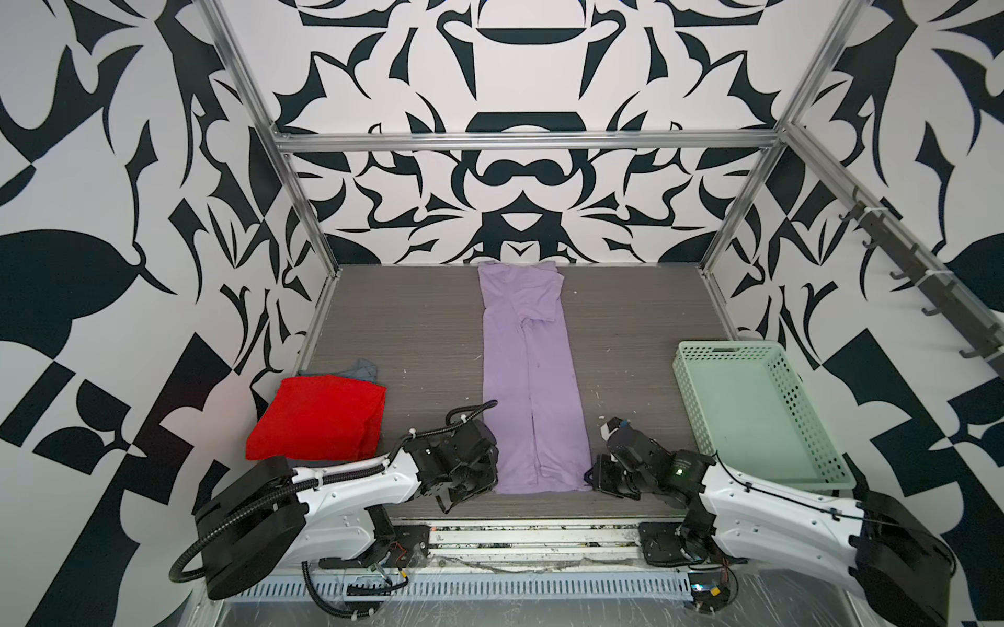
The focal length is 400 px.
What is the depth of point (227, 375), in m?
0.819
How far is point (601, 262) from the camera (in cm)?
127.1
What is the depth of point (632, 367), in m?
0.997
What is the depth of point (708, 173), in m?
1.037
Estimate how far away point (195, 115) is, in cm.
73.2
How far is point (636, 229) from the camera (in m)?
1.187
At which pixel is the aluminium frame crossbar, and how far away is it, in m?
(753, 138), 0.982 m
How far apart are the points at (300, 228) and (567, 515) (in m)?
0.994
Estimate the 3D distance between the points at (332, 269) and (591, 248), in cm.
82.2
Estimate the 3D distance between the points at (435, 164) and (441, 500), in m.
0.779
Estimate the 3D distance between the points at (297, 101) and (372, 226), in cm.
36.6
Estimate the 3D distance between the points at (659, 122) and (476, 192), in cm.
48.3
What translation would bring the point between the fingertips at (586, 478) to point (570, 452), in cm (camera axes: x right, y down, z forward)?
-3.0, -4.3, 3.4
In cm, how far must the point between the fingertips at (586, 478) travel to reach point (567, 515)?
8.5
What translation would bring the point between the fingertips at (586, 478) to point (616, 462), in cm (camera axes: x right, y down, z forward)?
4.2, -6.4, -7.4
